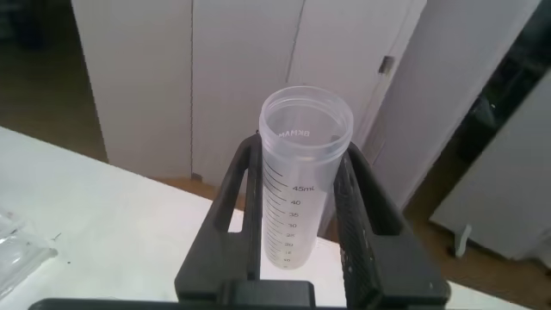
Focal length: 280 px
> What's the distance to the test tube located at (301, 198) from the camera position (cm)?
About 11.6 cm from the camera.
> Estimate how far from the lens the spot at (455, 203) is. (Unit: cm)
133.4 cm or so.
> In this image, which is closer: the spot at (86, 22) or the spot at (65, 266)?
Pretty sure it's the spot at (65, 266).
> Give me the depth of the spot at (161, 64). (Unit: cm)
I'd estimate 112.4 cm.
